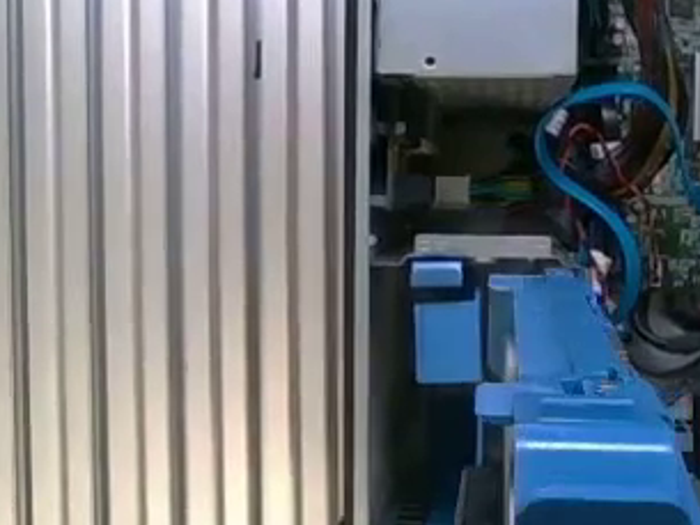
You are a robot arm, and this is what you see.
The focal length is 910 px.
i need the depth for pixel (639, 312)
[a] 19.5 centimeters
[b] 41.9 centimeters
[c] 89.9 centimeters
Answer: b
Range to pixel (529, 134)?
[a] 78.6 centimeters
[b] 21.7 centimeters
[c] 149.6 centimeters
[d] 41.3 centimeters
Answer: d
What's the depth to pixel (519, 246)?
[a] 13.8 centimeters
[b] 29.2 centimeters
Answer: b
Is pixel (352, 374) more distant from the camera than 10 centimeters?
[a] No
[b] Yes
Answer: b
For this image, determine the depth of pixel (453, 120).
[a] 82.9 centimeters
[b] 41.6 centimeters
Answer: b
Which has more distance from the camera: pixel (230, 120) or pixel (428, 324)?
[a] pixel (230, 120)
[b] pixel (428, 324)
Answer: a
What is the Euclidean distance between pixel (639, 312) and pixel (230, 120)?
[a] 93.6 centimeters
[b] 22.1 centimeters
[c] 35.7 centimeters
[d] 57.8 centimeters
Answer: b
